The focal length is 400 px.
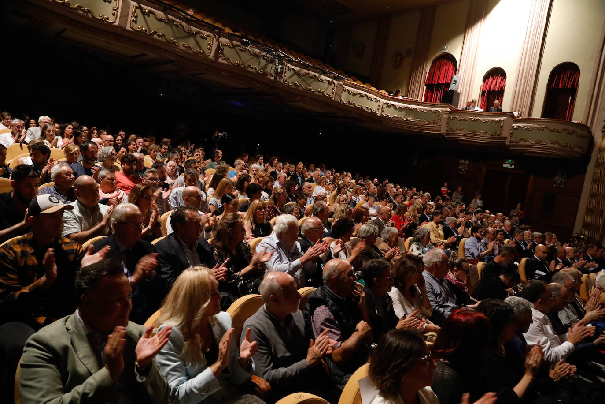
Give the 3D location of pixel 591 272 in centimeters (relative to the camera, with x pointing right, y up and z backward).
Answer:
(500, -122, -685)

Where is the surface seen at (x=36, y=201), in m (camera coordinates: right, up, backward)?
(-1.21, 0.00, -1.80)

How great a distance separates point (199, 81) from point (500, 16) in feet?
29.0

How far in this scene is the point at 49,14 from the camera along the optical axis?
556 centimetres

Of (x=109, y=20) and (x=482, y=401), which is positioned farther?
(x=109, y=20)

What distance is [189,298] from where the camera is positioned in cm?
152

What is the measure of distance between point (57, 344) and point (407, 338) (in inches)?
45.6

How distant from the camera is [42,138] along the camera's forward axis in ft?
18.1

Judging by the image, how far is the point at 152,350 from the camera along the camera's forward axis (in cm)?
121

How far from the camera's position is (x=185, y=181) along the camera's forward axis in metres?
4.24

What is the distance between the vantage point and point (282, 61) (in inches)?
329

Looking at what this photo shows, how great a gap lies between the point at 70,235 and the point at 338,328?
170 centimetres

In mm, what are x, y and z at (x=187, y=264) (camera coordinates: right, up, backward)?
(-665, -363, -2287)

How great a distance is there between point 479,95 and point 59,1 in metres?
10.8

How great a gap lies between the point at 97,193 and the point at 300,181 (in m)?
6.17

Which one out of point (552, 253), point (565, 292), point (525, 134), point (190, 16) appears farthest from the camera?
point (525, 134)

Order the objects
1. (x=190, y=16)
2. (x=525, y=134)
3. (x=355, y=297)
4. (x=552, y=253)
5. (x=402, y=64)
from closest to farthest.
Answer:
(x=355, y=297) < (x=552, y=253) < (x=190, y=16) < (x=525, y=134) < (x=402, y=64)

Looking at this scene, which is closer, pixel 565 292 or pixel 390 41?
pixel 565 292

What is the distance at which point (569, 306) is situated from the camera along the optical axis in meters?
3.76

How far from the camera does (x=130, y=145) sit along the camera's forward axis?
620cm

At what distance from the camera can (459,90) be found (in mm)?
12188

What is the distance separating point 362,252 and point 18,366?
2.50 metres

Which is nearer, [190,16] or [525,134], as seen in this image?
[190,16]
